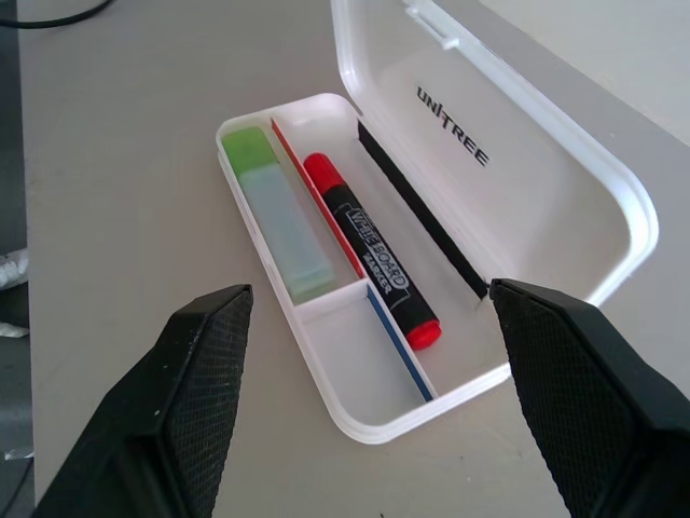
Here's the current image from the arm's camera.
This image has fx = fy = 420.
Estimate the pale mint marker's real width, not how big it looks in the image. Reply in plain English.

From the image, the width of the pale mint marker is estimated at 0.9 in.

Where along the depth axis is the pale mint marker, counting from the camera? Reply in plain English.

The camera depth at the pale mint marker is 8.0 in.

